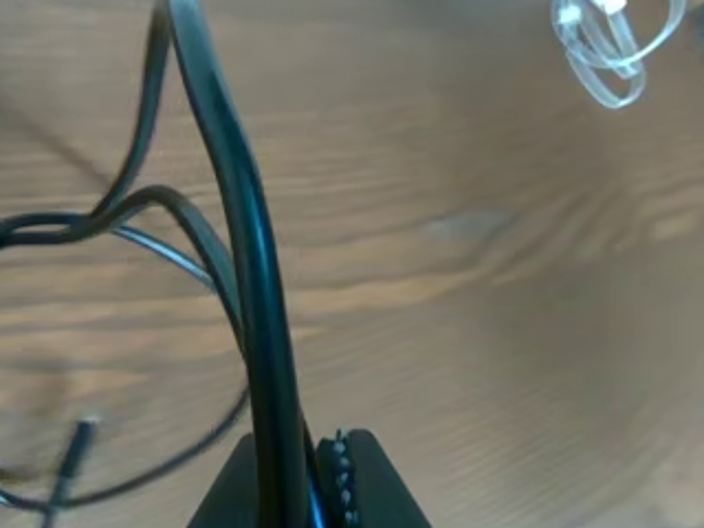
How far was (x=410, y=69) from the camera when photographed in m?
0.497

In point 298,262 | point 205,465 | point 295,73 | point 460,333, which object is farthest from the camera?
point 460,333

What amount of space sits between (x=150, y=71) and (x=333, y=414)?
20.3 centimetres

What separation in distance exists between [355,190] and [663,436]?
0.324 m

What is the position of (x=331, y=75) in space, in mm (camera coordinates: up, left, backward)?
(119, 14, -448)

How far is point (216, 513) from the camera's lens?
0.230 feet

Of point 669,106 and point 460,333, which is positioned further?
point 669,106

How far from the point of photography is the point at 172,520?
0.320 metres

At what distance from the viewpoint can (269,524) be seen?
0.235 feet

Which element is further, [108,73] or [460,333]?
[460,333]

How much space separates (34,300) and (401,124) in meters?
0.266

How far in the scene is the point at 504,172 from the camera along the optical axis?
1.747 feet

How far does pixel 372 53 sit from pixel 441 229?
0.127m

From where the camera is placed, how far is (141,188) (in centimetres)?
34.1

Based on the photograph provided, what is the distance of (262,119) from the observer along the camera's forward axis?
405mm

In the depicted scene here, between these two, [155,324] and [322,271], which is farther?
[322,271]

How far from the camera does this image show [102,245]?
12.95 inches

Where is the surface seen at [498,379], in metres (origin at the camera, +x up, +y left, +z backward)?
(-0.074, -0.093, -0.473)

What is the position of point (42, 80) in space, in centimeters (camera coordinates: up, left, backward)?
(8.8, 14.9, -33.0)

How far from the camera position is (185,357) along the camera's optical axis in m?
0.342

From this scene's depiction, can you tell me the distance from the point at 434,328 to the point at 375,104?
14.9cm

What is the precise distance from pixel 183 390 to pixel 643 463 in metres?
0.369

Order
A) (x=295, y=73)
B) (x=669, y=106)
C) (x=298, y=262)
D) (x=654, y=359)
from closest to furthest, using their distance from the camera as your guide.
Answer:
(x=298, y=262) < (x=295, y=73) < (x=654, y=359) < (x=669, y=106)
